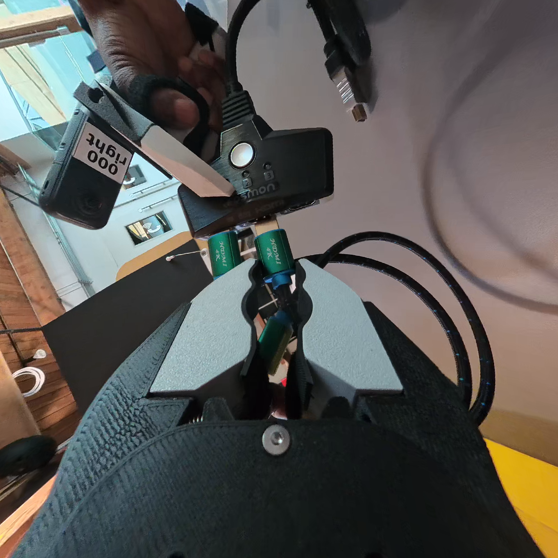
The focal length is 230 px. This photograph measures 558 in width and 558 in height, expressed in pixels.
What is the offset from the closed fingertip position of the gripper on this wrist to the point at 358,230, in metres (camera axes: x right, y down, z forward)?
(0.088, -0.044, 0.112)

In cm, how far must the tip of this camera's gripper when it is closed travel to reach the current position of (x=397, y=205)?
12.3

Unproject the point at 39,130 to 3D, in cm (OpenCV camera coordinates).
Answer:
(-413.3, -256.5, 404.8)

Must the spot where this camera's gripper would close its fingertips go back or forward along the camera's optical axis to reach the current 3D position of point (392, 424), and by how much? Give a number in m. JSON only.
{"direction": "back", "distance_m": 0.088}

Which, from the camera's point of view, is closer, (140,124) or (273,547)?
(273,547)

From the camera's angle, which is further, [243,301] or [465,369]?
[465,369]

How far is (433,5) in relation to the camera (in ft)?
0.387

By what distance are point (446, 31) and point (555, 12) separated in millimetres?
43

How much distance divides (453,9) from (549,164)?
8.7cm

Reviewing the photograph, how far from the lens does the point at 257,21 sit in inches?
9.56

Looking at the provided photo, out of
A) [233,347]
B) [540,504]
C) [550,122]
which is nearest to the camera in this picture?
[233,347]

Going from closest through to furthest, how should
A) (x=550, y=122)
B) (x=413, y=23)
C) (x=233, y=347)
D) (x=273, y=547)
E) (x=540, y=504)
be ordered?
(x=273, y=547)
(x=233, y=347)
(x=550, y=122)
(x=413, y=23)
(x=540, y=504)

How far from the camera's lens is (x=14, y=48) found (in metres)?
3.838

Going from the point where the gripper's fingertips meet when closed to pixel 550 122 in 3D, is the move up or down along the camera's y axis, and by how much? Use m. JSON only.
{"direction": "up", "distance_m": 0.059}

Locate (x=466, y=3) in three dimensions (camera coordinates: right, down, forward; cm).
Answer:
(8.6, -12.7, 10.8)

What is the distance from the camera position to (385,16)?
0.455 ft

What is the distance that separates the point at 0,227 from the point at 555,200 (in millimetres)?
5660

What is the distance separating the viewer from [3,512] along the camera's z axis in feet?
4.773

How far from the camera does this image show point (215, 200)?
0.453 feet

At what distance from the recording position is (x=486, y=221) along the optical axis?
14.2 cm

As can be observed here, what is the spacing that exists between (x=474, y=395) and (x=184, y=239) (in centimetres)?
55.5

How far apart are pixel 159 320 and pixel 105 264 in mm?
4886

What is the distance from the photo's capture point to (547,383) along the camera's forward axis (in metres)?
0.155

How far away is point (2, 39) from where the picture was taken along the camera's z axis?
2839 mm

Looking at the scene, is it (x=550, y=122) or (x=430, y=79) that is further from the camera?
(x=430, y=79)

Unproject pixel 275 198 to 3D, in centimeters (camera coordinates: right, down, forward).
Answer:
(-0.2, -4.4, 12.8)

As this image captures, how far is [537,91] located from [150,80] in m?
0.190
